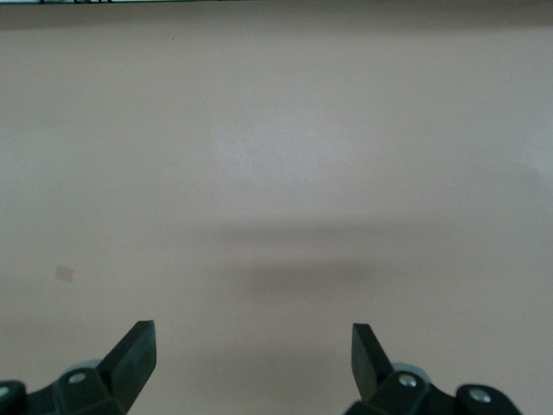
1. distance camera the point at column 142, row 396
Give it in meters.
0.603 meters
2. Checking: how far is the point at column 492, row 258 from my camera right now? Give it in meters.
0.575 meters
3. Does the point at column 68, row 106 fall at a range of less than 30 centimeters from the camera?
no
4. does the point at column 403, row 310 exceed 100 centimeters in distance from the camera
no
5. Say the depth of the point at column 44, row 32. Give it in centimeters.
56.4 centimeters
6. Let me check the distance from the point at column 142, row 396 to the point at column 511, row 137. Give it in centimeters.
79.3 centimeters
